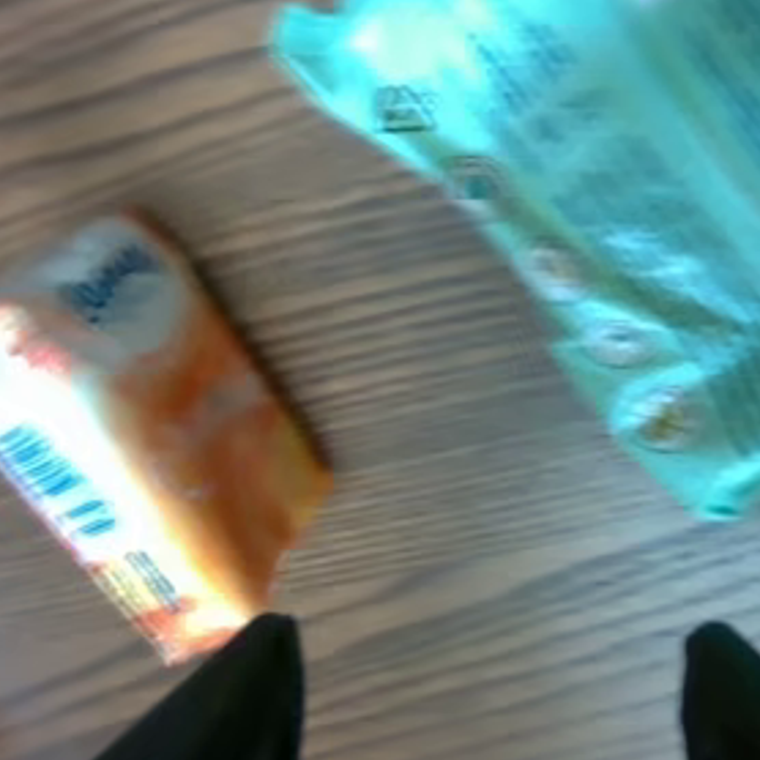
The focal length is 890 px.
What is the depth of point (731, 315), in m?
0.152
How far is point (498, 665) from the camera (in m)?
0.227
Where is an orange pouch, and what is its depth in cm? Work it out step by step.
Pixel: (91, 373)
Opposite edges: (14, 274), (272, 575)
Span in the image = sqrt((272 - 14)**2 + (575 - 274)**2) = 396 px
Actual span ~ 7.1 cm
Distance = focal length * actual span / span in the image = 890 * 7.1 / 396 = 16.0 cm
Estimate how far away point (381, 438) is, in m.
0.202
